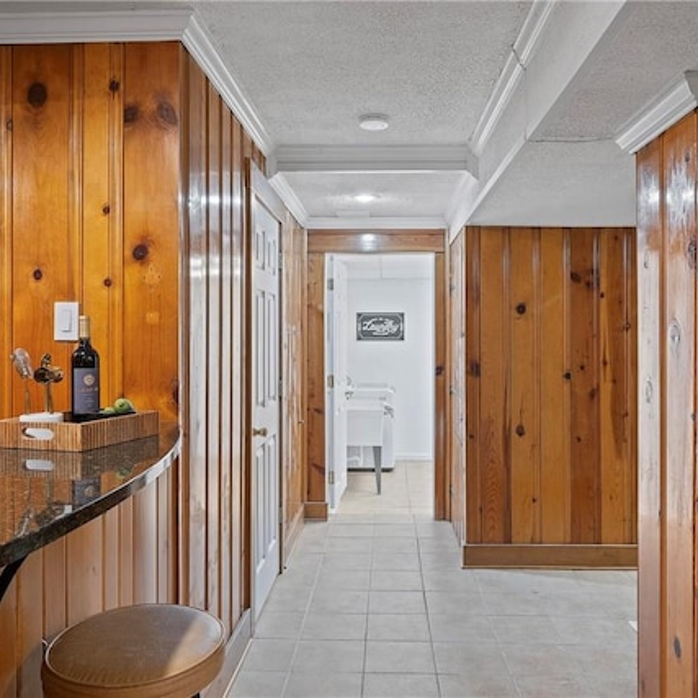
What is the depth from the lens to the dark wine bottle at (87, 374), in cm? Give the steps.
Edge pixels: (85, 315), (85, 420)
Real span across the line of sight ≈ 26.7 cm
Apparent span = 420 − 315 = 105 px
Focal length ≈ 670 px
Depth = focal length × real span / apparent span = 670 × 26.7 / 105 = 170.4 cm
